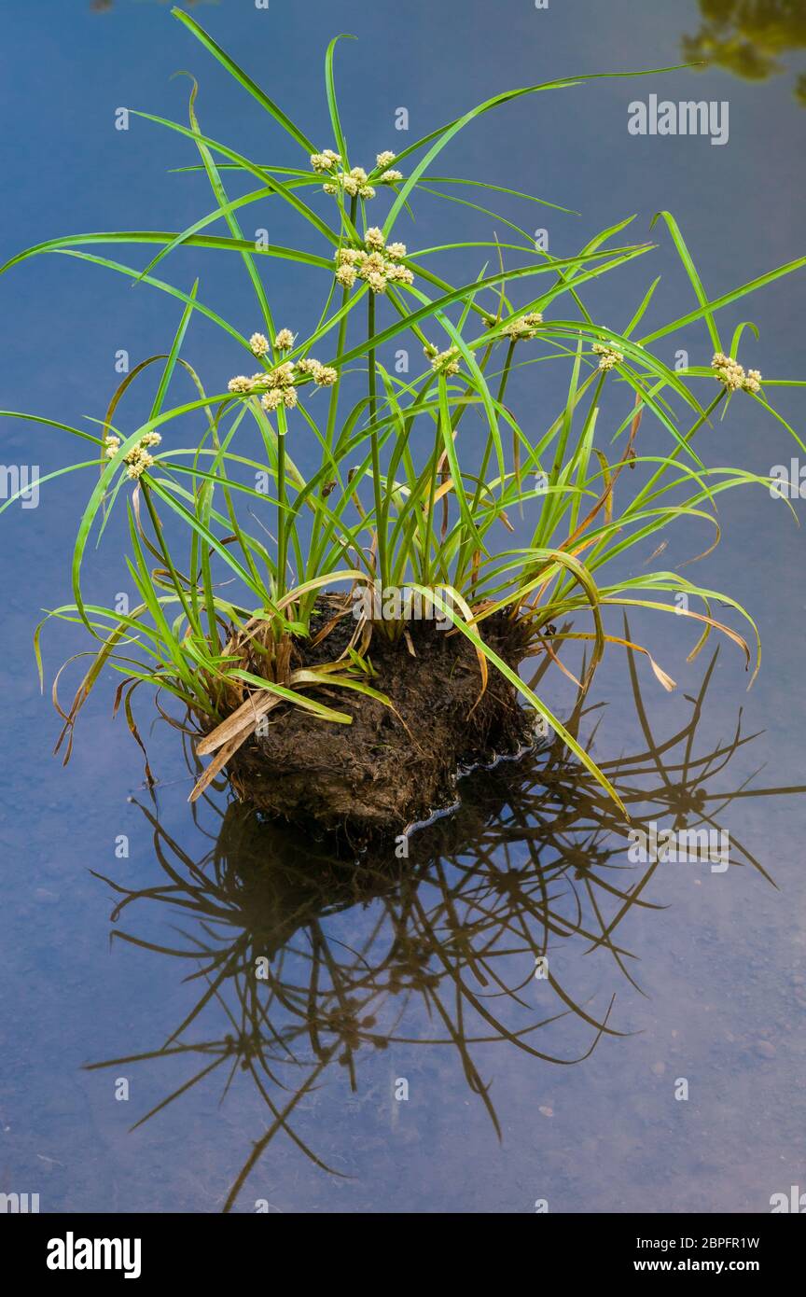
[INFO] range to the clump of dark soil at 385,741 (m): 1.35
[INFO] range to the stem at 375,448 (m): 1.30
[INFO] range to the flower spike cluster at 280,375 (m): 1.13
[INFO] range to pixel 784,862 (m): 1.36
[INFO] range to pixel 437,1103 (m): 1.21
